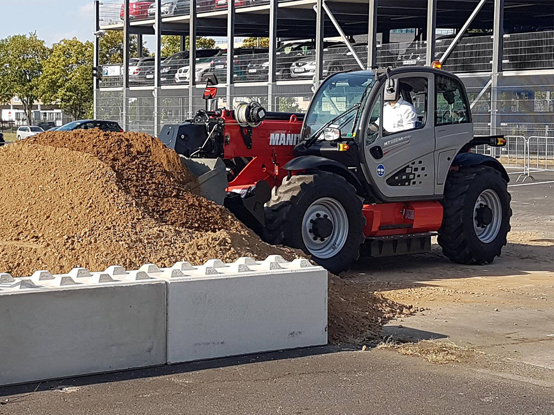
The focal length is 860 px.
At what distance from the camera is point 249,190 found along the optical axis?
10.9 metres

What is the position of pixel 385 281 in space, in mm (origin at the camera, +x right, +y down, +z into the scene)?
(1349, 923, 10680)

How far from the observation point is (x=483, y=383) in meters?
6.41

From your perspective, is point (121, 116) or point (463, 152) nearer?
point (463, 152)

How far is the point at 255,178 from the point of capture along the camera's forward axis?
11234mm

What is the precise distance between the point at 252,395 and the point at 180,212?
3562 millimetres

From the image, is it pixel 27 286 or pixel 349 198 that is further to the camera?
pixel 349 198

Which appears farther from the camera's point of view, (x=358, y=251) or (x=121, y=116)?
(x=121, y=116)

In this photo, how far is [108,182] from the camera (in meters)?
8.97

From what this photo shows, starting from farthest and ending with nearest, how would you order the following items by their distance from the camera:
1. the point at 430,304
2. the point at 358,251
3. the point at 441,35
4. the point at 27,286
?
the point at 441,35 > the point at 358,251 > the point at 430,304 > the point at 27,286

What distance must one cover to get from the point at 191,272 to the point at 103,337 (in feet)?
3.18

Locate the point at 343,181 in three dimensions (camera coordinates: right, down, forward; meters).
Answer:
(0.84, -0.32, 10.80)

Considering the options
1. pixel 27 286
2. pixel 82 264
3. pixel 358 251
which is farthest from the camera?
pixel 358 251

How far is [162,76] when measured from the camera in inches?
1759

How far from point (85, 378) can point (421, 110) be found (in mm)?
6993

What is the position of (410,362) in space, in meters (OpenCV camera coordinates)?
(1.07, 1.25, 6.91)

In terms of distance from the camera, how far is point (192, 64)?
40625 mm

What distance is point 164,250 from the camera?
316 inches

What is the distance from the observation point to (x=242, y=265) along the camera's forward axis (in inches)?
281

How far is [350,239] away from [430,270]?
1644mm

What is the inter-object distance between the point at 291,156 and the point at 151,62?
35491 millimetres

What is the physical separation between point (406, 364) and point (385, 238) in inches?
187

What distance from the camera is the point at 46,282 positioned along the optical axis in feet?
20.9
